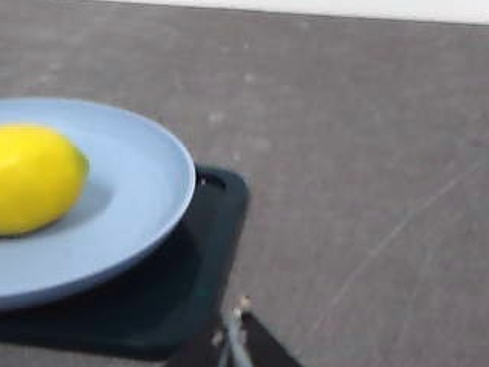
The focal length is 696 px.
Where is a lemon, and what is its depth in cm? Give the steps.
Location: (10, 179)
Endpoints: (7, 124), (7, 236)
Size in the image = 236 − 124 = 112 px
Real size ≈ 5.7 cm
Depth = focal length × real size / size in the image = 696 × 5.7 / 112 = 35.4 cm
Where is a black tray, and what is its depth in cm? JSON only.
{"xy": [174, 292], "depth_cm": 33.4}
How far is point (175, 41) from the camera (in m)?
0.663
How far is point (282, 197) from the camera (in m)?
0.424
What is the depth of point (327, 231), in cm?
39.3
